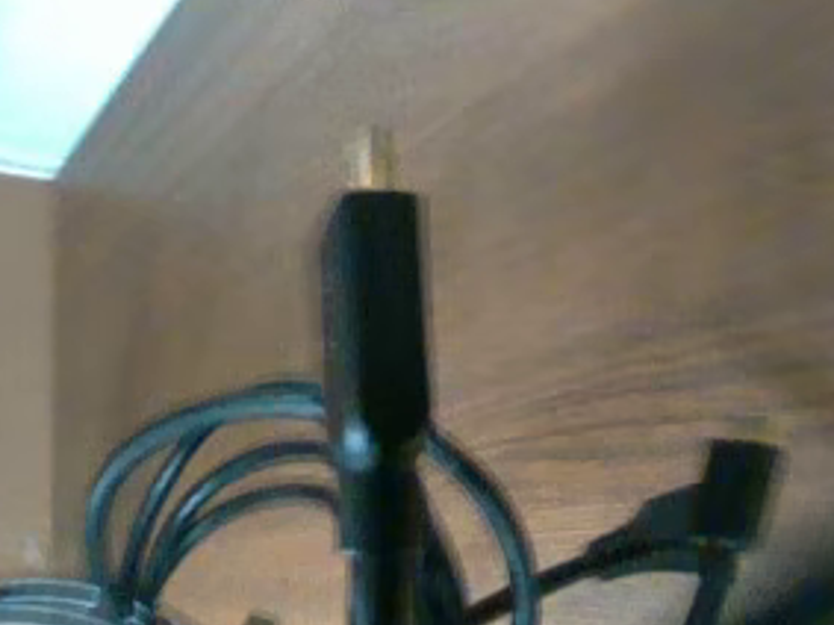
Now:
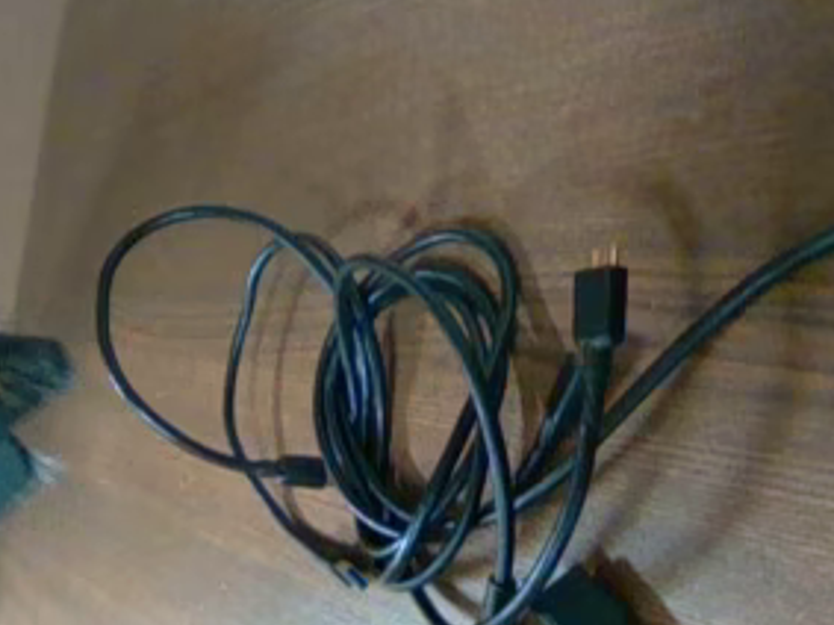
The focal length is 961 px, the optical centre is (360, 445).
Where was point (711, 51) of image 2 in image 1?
[635, 165]
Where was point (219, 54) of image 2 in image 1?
[205, 261]
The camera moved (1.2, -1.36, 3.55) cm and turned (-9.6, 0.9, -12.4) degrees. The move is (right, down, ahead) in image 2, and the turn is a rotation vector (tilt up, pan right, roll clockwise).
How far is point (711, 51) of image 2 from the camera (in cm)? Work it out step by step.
Match in image 1: (635, 165)
Lens distortion: small
Corrected for the turn = (635, 165) rotated by (9.6, -0.9, 12.4) degrees = (709, 53)
Shift in x = 709 - 711 = -2 px, too small to triangulate
Estimated depth ≈ 28.4 cm
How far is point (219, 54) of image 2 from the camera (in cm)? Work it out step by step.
Match in image 1: (205, 261)
Lens distortion: small
Corrected for the turn = (205, 261) rotated by (9.6, -0.9, 12.4) degrees = (245, 54)
Shift in x = 245 - 219 = 26 px
Pixels from centre = 245 - 360 = -115 px
Depth = (focal length · move right - pixels from centre · move ahead) / shift = (961 · 1.2 - (-115) · 3.55) / 26 = (1153.2 - (-408.25)) / 26 = 1561.45 / 26 = 60.1 cm
